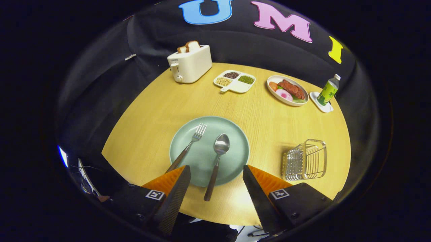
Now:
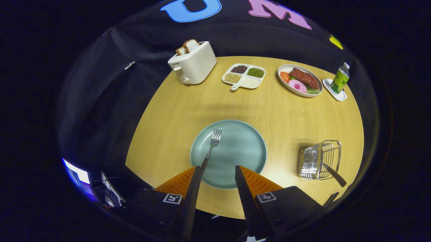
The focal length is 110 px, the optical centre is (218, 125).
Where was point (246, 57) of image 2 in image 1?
[240, 65]
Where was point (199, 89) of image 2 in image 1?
[190, 88]
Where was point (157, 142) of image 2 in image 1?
[138, 133]
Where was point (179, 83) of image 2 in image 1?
[171, 81]
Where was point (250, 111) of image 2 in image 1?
[235, 112]
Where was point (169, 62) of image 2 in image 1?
[169, 57]
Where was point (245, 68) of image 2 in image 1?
[237, 74]
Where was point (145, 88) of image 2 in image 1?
[138, 82]
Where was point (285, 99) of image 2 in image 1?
[270, 105]
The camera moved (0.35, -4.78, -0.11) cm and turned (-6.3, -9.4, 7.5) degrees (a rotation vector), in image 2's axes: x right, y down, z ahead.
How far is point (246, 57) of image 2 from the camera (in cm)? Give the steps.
In image 1: (240, 65)
Lens distortion: too large to triangulate
Depth by eye ≈ 49.5 cm
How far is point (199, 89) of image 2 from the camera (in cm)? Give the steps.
In image 1: (190, 88)
Lens distortion: too large to triangulate
Depth by eye ≈ 44.8 cm
